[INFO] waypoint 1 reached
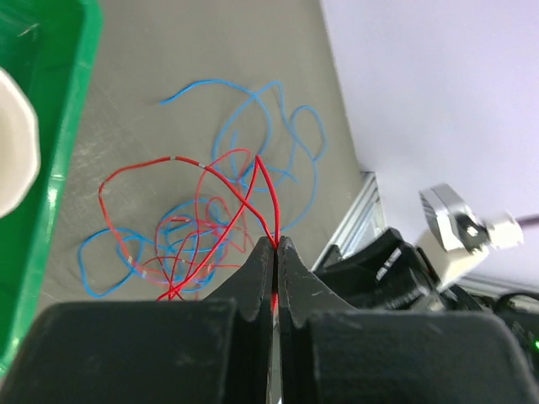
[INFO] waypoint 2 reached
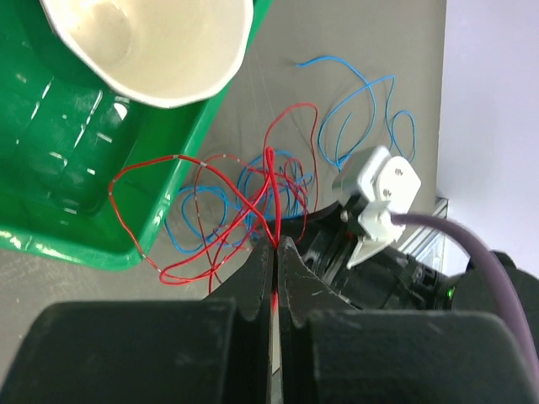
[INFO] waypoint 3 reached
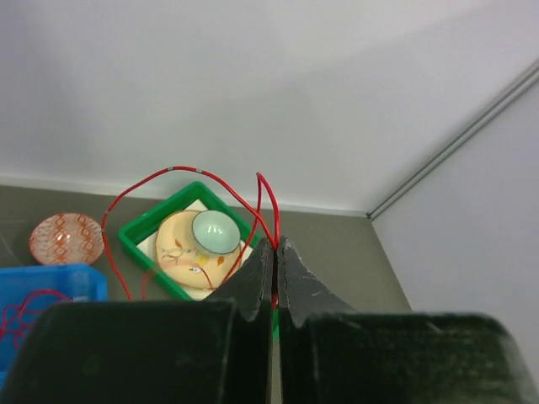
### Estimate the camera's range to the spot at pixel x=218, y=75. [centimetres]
60.7 cm.

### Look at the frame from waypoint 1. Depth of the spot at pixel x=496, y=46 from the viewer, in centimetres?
46.4 cm.

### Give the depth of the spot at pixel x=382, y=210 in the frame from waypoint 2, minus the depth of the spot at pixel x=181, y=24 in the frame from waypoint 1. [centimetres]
-13.5 cm.

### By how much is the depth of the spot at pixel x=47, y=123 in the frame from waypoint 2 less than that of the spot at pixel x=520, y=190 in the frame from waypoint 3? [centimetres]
59.5 cm.

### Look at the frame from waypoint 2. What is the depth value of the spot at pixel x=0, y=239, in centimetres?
15.2 cm.

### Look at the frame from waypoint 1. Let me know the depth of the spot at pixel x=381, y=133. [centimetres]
65.1 cm.

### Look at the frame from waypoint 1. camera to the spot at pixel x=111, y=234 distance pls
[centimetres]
29.5 cm.

